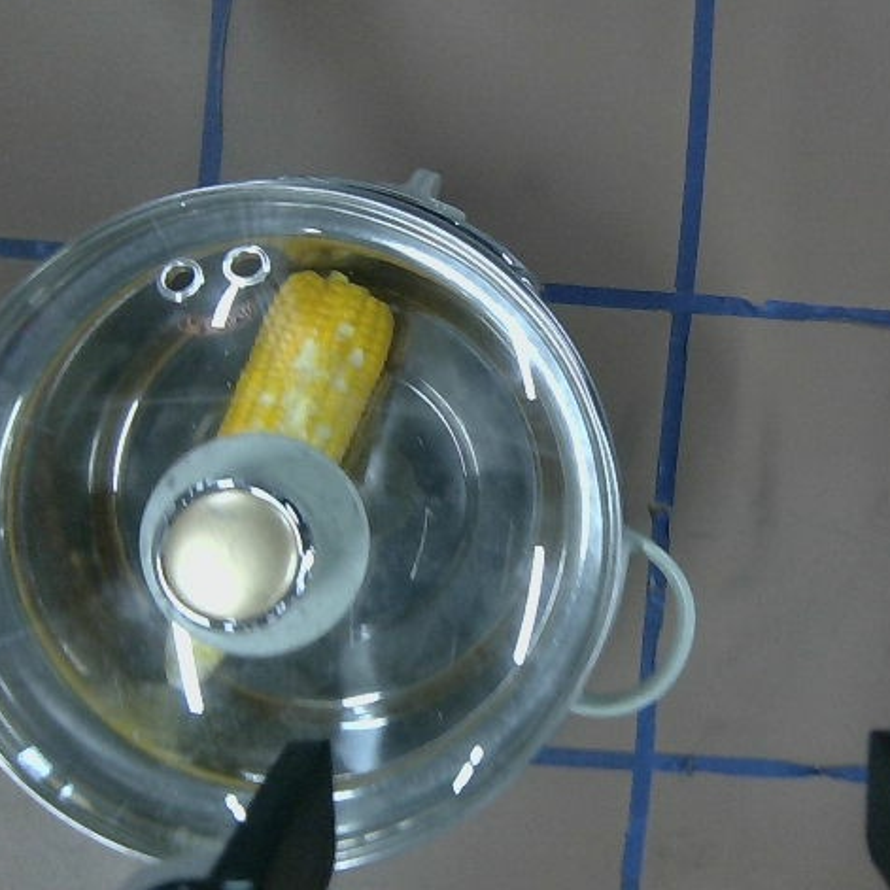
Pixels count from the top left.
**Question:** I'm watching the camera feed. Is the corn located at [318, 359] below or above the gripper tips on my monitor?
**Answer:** above

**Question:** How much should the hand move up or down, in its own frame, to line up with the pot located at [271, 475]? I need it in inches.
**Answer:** 1.5 inches up

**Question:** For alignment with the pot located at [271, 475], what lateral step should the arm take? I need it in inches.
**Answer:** 3.5 inches to the left

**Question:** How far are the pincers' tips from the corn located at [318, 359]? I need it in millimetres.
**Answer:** 223 millimetres

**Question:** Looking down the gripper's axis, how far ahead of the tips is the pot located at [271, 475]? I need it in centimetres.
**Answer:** 10.0 centimetres

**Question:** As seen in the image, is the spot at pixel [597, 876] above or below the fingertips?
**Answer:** below

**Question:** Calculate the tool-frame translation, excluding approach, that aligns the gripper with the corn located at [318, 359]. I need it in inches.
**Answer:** 3.8 inches to the left, 2.7 inches up

